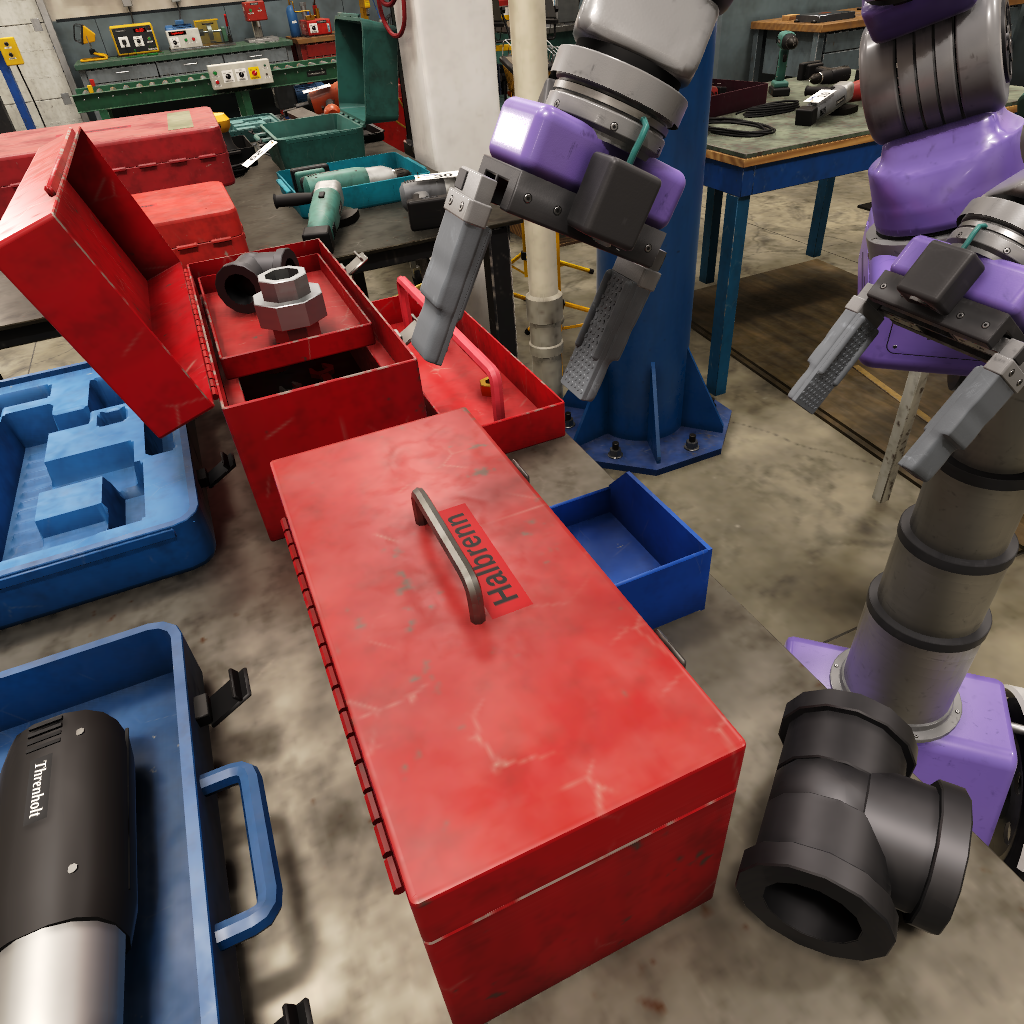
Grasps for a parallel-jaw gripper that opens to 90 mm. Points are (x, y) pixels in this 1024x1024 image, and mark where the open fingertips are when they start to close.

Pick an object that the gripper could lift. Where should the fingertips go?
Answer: [[425, 569], [469, 553]]

